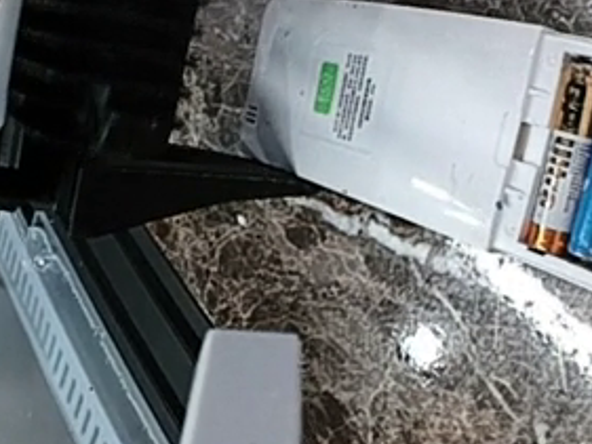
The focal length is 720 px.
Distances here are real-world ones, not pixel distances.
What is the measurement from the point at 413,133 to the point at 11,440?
36.0 centimetres

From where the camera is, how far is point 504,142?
16.4 cm

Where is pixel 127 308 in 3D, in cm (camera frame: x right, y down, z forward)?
(-7.6, 3.9, 32.0)

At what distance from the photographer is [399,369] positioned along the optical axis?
0.671 ft

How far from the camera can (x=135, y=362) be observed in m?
0.311

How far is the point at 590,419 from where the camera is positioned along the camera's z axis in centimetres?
15.9

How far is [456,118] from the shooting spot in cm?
17.3

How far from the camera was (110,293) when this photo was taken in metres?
0.330

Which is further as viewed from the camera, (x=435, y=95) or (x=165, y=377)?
(x=165, y=377)

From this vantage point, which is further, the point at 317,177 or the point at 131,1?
the point at 317,177

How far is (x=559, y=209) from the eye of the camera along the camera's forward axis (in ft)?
0.510

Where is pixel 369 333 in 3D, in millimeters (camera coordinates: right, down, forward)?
(22, 33, 213)

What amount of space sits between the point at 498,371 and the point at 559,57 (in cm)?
7.9

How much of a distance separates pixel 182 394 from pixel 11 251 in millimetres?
200

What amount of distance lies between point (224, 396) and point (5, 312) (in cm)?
40.0

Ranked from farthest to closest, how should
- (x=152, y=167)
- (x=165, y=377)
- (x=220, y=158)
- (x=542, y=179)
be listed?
(x=165, y=377)
(x=220, y=158)
(x=152, y=167)
(x=542, y=179)

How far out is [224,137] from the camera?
0.885 feet

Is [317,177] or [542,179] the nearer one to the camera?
[542,179]

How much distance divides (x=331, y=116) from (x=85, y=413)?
22.0cm

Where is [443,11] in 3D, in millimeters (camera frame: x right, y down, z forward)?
(39, -53, 178)

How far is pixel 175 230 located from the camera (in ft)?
0.961

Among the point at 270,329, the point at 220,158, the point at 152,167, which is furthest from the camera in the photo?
the point at 270,329

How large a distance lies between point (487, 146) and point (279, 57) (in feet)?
0.269
